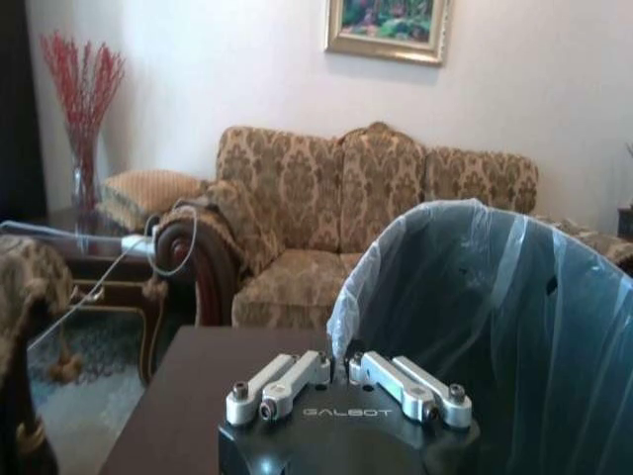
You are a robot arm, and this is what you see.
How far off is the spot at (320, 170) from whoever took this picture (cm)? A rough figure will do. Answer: 195 cm.
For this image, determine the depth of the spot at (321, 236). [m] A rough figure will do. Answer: Somewhere near 1.94 m.
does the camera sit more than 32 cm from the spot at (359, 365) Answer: No.
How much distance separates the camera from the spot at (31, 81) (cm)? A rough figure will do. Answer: The depth is 197 cm.
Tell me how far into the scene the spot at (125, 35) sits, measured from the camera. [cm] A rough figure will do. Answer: Close to 201 cm.
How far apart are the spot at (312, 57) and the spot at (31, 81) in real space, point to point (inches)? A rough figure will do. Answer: Estimated: 68 in.
